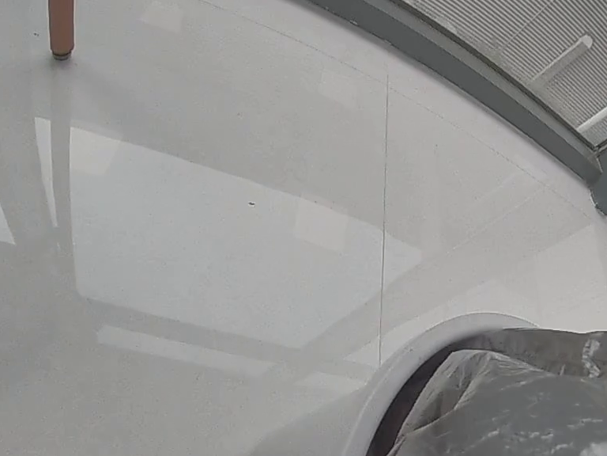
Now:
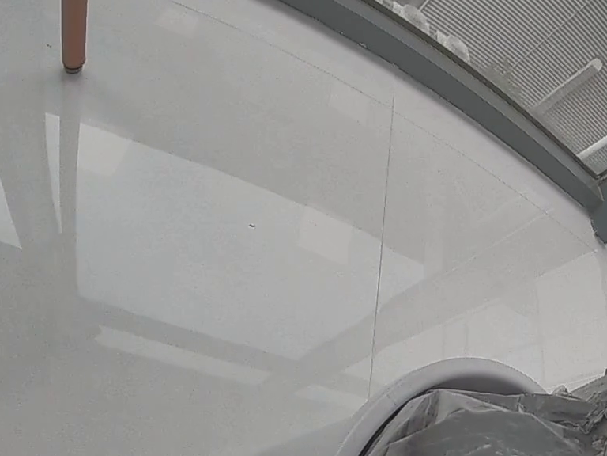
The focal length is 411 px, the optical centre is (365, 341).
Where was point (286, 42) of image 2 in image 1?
[275, 25]
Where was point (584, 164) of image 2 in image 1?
[582, 136]
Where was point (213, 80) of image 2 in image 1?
[203, 65]
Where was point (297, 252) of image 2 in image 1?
[296, 234]
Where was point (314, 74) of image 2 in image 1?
[306, 56]
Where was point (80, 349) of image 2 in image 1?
[81, 340]
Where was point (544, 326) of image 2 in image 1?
[547, 302]
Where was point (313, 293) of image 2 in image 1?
[314, 274]
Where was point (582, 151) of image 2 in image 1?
[580, 124]
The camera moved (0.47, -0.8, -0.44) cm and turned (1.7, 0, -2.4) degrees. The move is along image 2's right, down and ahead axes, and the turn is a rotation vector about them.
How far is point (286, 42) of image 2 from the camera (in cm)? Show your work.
Match in image 1: (275, 25)
Lens distortion: too large to triangulate
Estimated depth ≈ 50.8 cm
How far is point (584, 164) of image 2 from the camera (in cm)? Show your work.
Match in image 1: (582, 136)
Lens distortion: too large to triangulate
Estimated depth ≈ 85.1 cm
